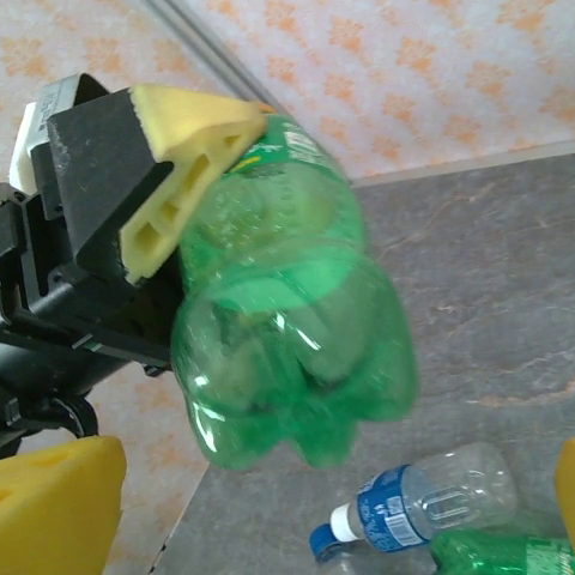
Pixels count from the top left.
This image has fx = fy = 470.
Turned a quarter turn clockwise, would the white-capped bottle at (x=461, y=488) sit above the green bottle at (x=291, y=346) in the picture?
no
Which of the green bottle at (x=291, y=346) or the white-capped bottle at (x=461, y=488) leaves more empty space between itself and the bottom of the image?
the green bottle
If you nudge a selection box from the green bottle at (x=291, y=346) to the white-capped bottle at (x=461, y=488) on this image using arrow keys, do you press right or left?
right
